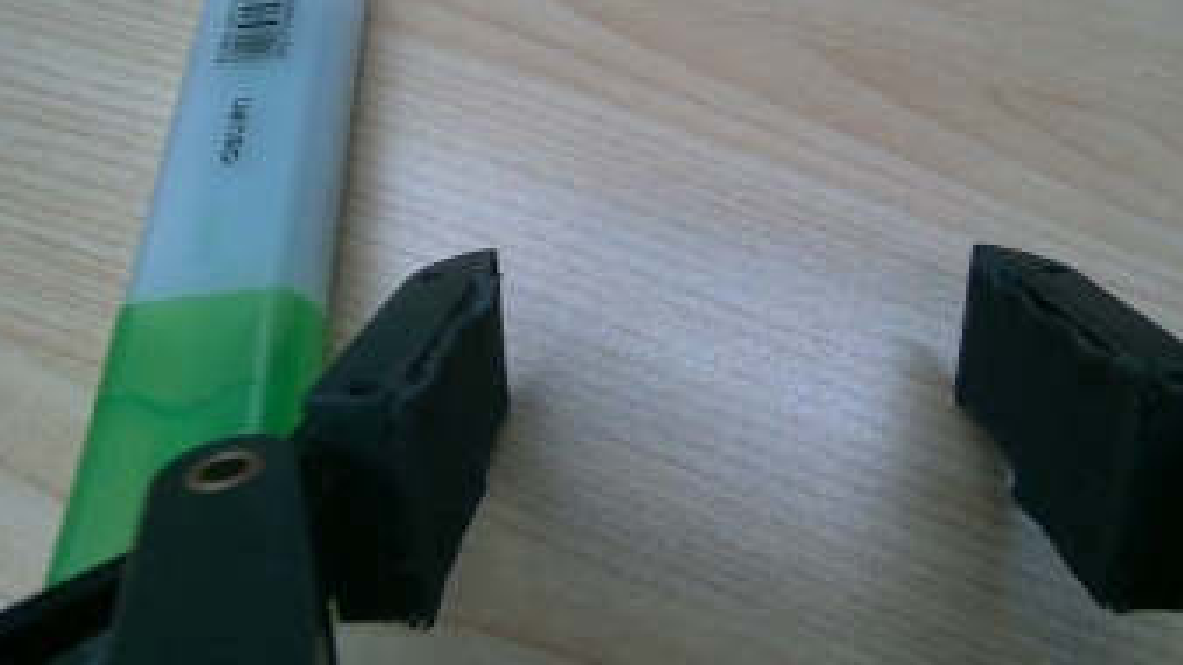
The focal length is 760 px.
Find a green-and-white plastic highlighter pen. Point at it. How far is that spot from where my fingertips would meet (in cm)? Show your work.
Where the fingertips would meet: pixel (731, 289), depth ≈ 11.2 cm
Green-and-white plastic highlighter pen: pixel (215, 341), depth ≈ 9.6 cm
Forward = object depth - fingertip depth = 9.6 - 11.2 = -1.6 cm
Right of the fingertips ≈ -6.7 cm
Down from the fingertips ≈ 0.6 cm
Total distance = √(forward² + right² + down²) = √((-1.6)² + (-6.7)² + 0.6²) = 6.9 cm
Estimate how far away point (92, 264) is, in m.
0.12
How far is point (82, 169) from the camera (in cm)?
12.7
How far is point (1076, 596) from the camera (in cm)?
9.5
